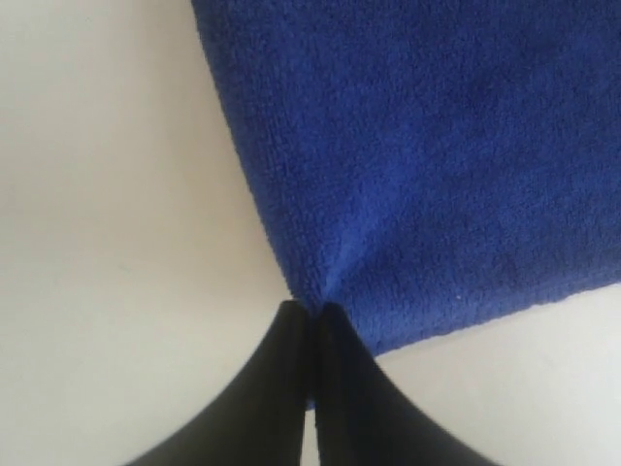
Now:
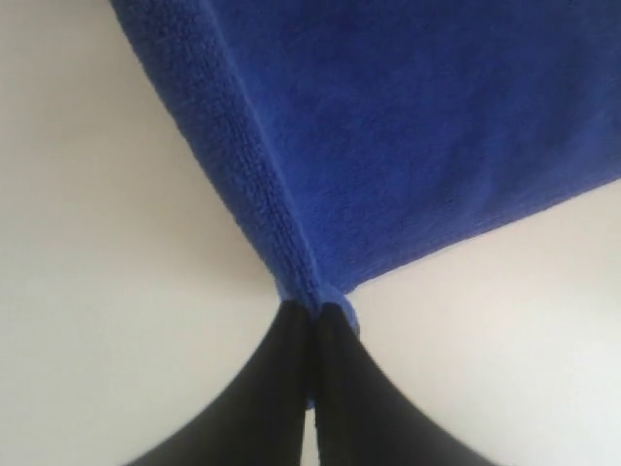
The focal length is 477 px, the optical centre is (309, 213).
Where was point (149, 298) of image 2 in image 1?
[173, 264]
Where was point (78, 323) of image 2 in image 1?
[88, 290]
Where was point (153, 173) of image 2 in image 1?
[179, 109]
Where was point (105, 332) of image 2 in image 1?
[120, 302]
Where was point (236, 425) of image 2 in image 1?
on the gripper
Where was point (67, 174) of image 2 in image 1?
[73, 106]
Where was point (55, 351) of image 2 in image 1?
[62, 322]
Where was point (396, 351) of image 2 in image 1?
[473, 344]
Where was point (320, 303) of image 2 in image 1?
on the gripper
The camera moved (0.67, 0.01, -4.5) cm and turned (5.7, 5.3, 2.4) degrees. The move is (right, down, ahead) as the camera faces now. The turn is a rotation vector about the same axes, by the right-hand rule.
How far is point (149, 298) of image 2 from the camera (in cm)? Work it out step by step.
Same point in image 1: (173, 264)
Lens distortion: small
Corrected for the turn = (173, 264) rotated by (-5.7, -5.3, -2.4) degrees = (125, 322)
Disparity in x = 125 - 149 = -24 px
Pixels from centre = 125 - 309 = -184 px
Depth = (focal length · move right - pixels from centre · move ahead) / disparity = (477 · 0.67 - (-184) · (-4.5)) / (-24) = (319.59 - 828) / (-24) = -508.41 / (-24) = 21.2 cm
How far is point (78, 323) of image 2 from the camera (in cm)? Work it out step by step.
Same point in image 1: (88, 290)
Lens distortion: small
Corrected for the turn = (88, 290) rotated by (-5.7, -5.3, -2.4) degrees = (31, 356)
Disparity in x = 31 - 78 = -47 px
Pixels from centre = 31 - 309 = -278 px
Depth = (focal length · move right - pixels from centre · move ahead) / disparity = (477 · 0.67 - (-278) · (-4.5)) / (-47) = (319.59 - 1251) / (-47) = -931.41 / (-47) = 19.8 cm
